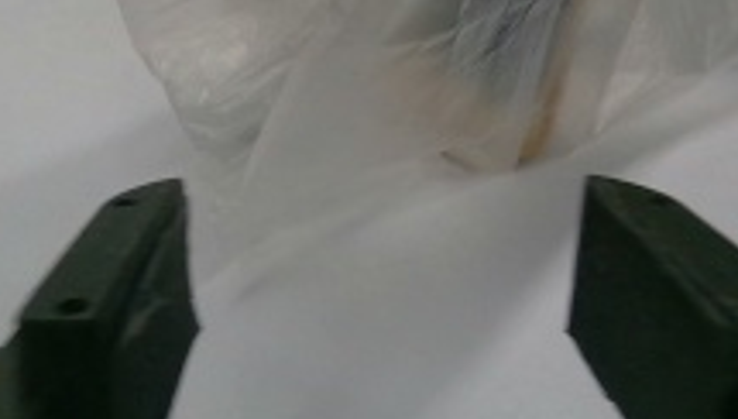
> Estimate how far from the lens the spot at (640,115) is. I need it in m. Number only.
0.325
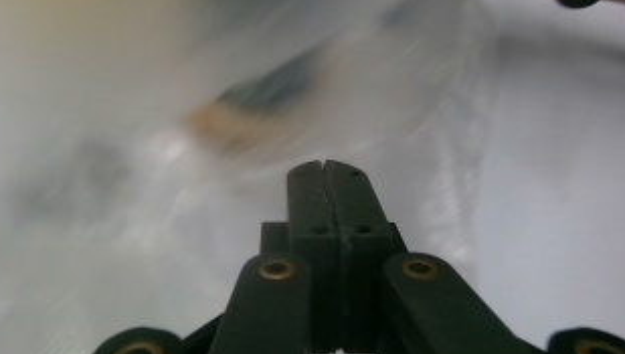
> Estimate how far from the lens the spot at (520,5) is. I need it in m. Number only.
0.331
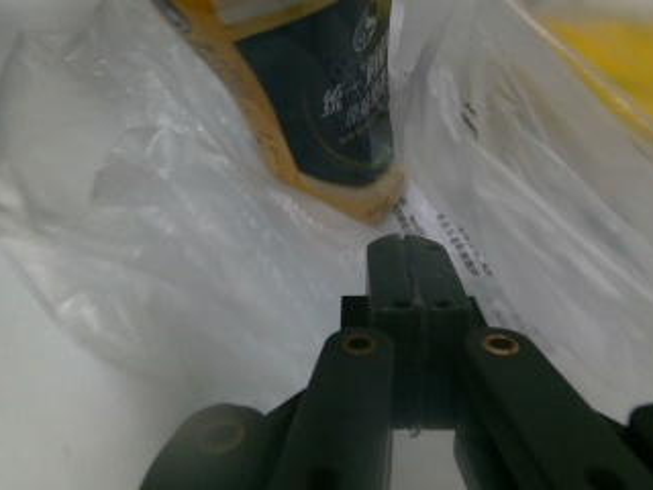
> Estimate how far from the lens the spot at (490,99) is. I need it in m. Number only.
0.202
